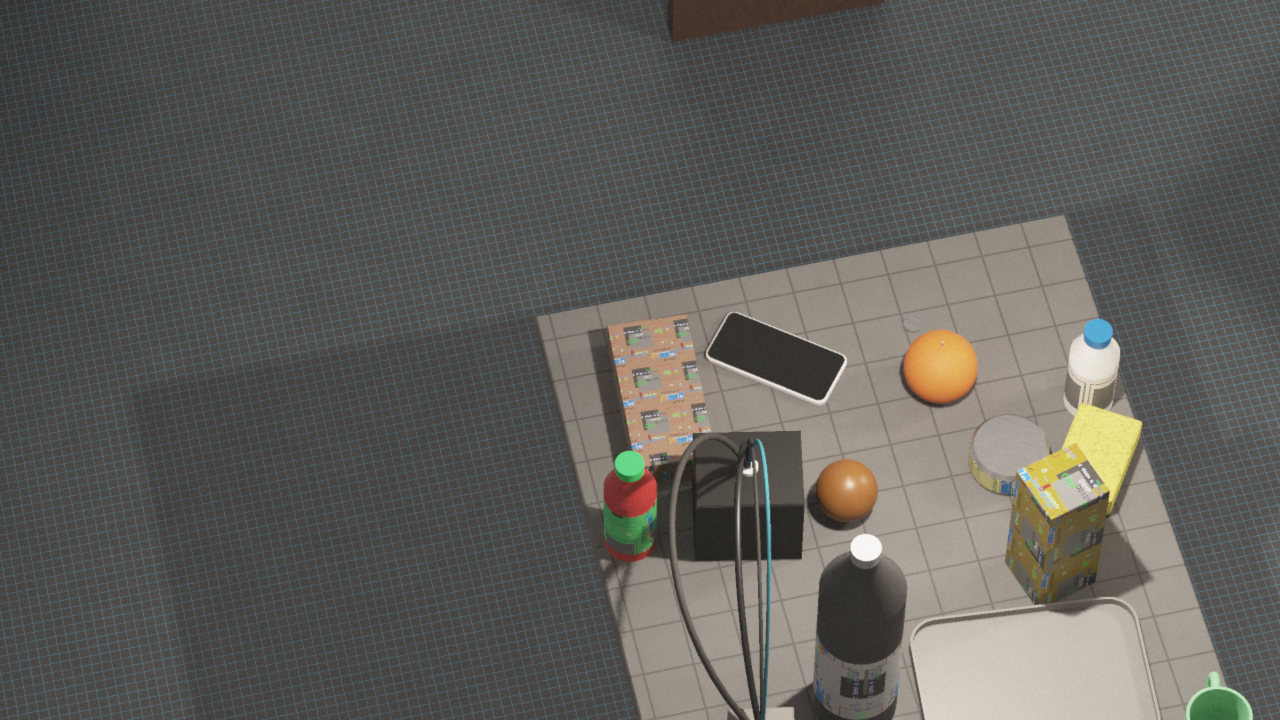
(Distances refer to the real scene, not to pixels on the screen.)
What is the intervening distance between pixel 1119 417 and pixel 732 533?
44.5 cm

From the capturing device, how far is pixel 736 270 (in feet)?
19.288

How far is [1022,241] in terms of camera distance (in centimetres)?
487.6

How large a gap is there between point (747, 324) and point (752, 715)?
0.587 m

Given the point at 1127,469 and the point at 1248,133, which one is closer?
the point at 1127,469

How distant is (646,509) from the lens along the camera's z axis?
4.575 metres

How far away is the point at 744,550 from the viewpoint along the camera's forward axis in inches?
182.46

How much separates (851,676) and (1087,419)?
46.0cm

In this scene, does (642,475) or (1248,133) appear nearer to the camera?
(642,475)

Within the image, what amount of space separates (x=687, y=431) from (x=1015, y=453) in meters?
0.350

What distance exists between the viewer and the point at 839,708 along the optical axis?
4492mm

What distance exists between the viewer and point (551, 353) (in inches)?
188.88

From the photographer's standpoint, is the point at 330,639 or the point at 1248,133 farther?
the point at 1248,133

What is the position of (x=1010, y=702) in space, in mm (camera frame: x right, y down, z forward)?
(384, 355, 4556)

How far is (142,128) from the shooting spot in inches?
236.65

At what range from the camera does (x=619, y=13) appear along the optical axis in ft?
20.065

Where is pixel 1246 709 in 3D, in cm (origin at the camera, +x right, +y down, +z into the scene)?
(61.3, 35.3, 444.2)
